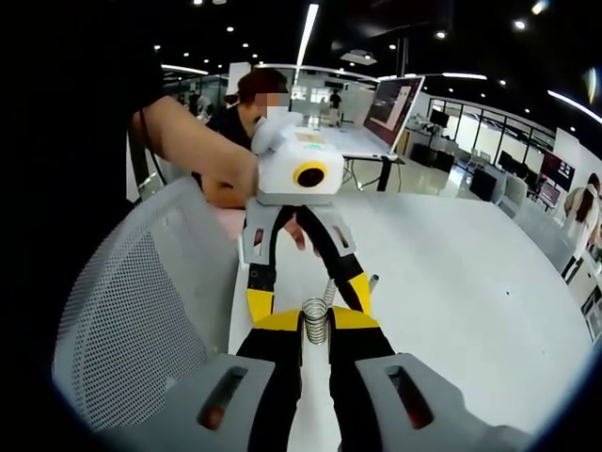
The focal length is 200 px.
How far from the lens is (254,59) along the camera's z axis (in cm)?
391.9

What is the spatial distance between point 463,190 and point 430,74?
3.319 metres

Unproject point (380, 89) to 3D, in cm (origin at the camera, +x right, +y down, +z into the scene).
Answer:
(27.5, -51.3, 61.0)

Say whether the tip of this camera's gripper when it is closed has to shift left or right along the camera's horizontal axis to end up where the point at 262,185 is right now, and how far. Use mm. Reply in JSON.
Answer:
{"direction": "left", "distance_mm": 42}

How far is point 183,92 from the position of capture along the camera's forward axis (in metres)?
3.870

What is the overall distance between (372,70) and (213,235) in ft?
20.094

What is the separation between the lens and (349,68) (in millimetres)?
4252

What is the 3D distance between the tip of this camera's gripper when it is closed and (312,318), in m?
0.015

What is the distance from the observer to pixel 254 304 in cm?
14.1

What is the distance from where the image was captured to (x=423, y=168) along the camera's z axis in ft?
13.241

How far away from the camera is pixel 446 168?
395.8 cm

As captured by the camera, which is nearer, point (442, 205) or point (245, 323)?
point (245, 323)

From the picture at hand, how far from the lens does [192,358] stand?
0.166 m

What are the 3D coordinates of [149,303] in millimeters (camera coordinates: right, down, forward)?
(-170, 86, 148)

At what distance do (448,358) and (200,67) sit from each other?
651.8 cm

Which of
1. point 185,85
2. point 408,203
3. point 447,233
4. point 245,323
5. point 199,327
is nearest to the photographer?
point 199,327

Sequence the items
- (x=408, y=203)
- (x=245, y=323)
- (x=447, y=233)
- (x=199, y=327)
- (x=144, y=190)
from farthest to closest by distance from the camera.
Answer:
(x=144, y=190), (x=408, y=203), (x=447, y=233), (x=245, y=323), (x=199, y=327)

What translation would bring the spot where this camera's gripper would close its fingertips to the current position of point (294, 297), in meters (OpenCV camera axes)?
(-0.026, 0.051, 0.164)

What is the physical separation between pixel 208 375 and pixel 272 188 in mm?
139

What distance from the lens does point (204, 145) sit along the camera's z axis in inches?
9.17

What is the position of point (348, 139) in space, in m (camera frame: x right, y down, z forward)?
(0.125, -0.263, 0.585)

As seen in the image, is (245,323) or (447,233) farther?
(447,233)

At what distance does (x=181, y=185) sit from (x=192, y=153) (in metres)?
0.048

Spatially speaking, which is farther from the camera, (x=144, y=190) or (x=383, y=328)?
(x=144, y=190)

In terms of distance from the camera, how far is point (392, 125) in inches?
18.72

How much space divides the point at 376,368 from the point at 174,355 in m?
0.219

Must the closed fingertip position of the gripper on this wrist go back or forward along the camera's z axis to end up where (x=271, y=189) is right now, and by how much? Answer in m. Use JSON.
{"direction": "forward", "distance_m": 0.036}
